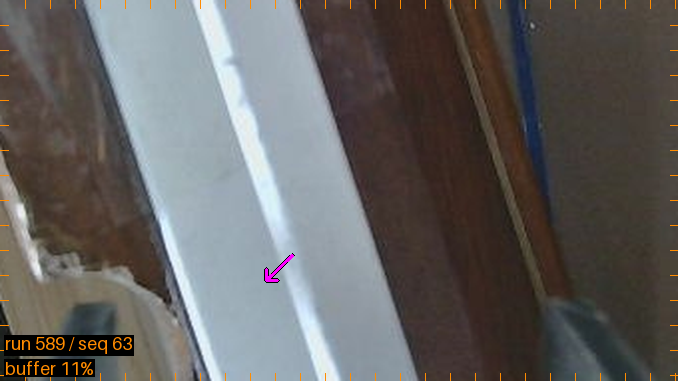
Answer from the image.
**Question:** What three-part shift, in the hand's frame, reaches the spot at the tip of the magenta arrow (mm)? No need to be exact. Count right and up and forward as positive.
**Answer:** (-11, 7, 2)

